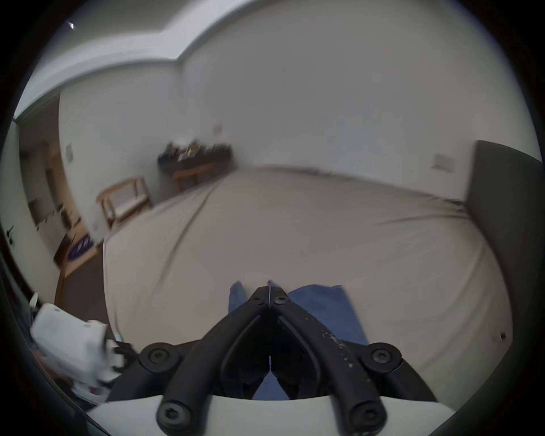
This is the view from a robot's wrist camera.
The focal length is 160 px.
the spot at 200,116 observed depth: 180.9 centimetres
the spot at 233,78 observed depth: 123.7 centimetres
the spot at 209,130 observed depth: 181.8 centimetres
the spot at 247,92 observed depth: 125.8 centimetres
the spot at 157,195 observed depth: 193.3 centimetres
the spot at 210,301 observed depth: 34.1 centimetres
